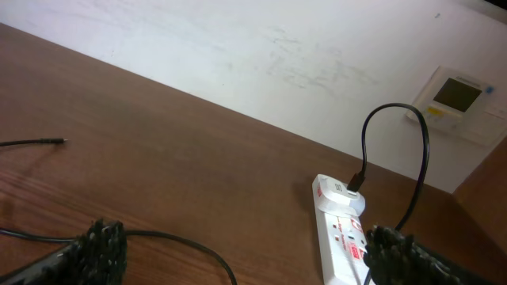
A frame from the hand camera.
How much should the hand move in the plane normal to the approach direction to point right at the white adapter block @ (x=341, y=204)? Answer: right by 0.124m and down by 0.158m
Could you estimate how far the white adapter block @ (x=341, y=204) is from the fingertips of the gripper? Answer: 0.298m
